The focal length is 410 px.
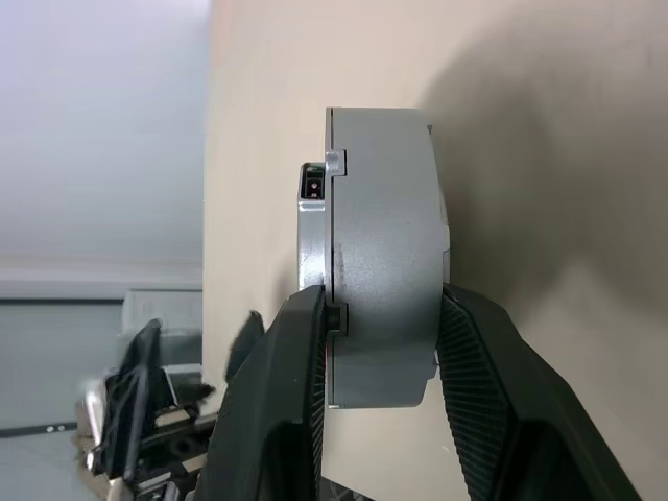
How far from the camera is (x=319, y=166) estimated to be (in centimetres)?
11.0

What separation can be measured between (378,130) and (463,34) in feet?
0.222

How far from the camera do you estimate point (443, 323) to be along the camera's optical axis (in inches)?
3.49

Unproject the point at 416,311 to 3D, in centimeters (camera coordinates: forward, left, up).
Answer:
(8.9, -1.9, -1.3)

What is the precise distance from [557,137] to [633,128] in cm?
1.8

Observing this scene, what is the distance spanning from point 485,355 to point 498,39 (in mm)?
106

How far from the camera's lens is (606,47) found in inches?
3.84

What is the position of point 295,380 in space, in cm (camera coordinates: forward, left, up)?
(6.3, 0.5, -2.0)

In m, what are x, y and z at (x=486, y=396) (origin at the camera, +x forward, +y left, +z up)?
(0.066, -0.025, -0.024)

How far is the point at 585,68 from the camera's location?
102 millimetres

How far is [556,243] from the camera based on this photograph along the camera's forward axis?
0.108 meters

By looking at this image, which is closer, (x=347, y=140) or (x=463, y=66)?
(x=347, y=140)

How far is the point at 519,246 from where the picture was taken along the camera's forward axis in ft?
0.385

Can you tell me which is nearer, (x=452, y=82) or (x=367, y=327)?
(x=367, y=327)

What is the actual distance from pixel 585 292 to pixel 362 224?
0.059 meters

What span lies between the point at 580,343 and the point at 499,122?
6.8 centimetres

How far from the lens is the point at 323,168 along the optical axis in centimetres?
10.9

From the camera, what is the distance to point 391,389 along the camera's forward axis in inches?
3.91

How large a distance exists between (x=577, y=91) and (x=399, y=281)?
6.9 cm

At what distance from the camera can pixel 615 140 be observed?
9.6cm
